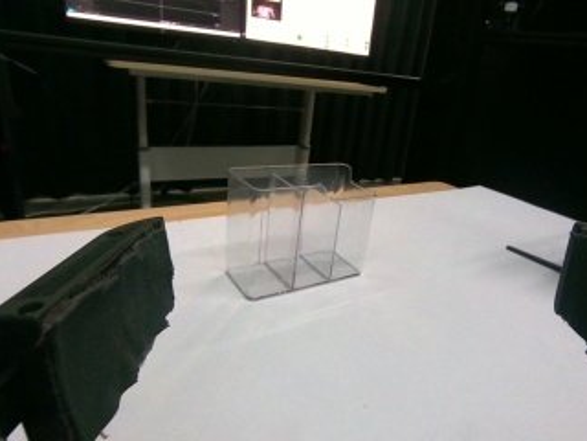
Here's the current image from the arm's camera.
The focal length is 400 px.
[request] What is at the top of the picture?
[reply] It is a large lit display screen.
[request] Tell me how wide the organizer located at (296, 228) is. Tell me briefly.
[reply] Looks like 136 millimetres.
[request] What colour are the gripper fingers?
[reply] The gripper fingers are black.
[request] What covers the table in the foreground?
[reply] The table is covered with a plain white sheet.
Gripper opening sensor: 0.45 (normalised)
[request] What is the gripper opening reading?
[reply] 0.45 (normalised)
